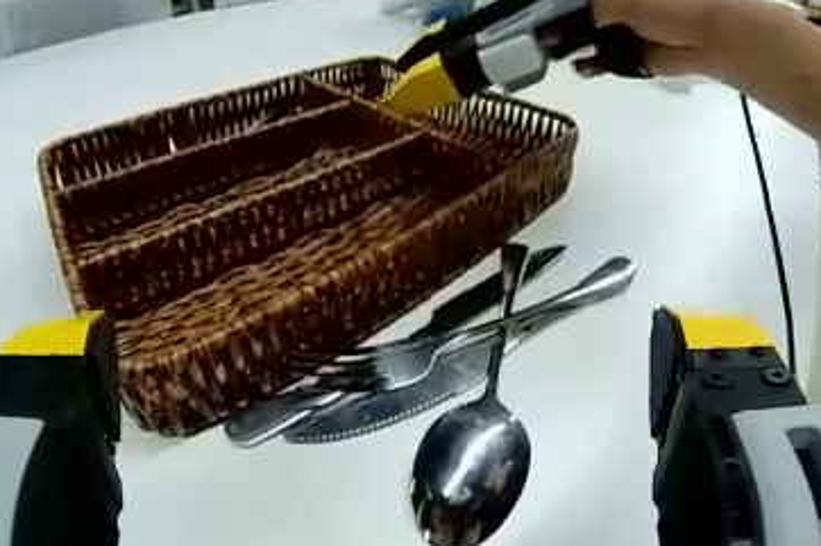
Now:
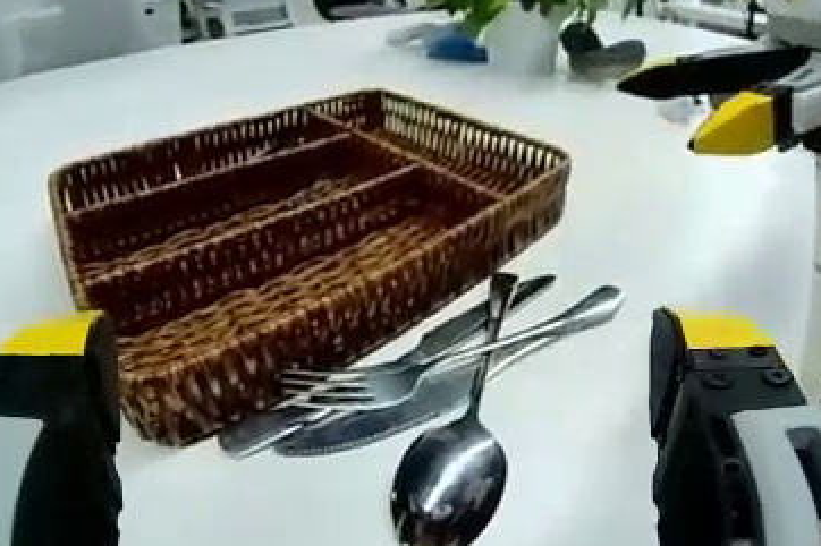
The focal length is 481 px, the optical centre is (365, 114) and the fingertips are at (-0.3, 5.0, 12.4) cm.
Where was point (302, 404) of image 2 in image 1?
[311, 387]
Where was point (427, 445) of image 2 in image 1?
[446, 426]
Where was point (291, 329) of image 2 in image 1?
[299, 307]
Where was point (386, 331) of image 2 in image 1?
[396, 307]
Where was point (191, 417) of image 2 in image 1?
[195, 406]
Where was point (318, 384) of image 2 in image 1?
[327, 365]
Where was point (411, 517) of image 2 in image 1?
[428, 504]
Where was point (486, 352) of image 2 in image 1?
[501, 326]
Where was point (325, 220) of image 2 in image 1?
[328, 191]
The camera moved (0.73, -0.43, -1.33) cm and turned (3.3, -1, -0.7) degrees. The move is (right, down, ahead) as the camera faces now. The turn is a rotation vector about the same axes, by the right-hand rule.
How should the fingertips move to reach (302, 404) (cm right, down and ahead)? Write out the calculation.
Same point in image 1: (311, 387)
Lens distortion: too large to triangulate
Estimated depth ~ 19.8 cm
Right of the camera ~ -3.0 cm
Down from the camera ~ 13.8 cm
Offset = (right, down, depth) - fingertips = (-3.0, 13.8, 19.8) - (-0.3, 5.0, 12.4) = (-2.7, 8.8, 7.4) cm
Between the fingers? no
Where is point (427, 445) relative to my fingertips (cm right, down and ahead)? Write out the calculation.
Same point in image 1: (446, 426)
Lens distortion: significant, but it mostly cancels in the depth
Corrected for the turn = (446, 426) rotated by (-3.3, 1, 0.7) degrees = (454, 469)
Shift in x = 454 - 427 = 27 px
Pixels from centre = 454 - 365 = 89 px
Depth = (focal length * move right - pixels from centre * move ahead) / shift = (481 * 0.73 - 89 * (-1.33)) / 27 = (351.13 - (-118.37)) / 27 = 469.5 / 27 = 17.4 cm
Right of the camera ~ 2.7 cm
Down from the camera ~ 14.6 cm
Offset = (right, down, depth) - fingertips = (2.7, 14.6, 17.4) - (-0.3, 5.0, 12.4) = (3.0, 9.6, 5.0) cm
Between the fingers? no
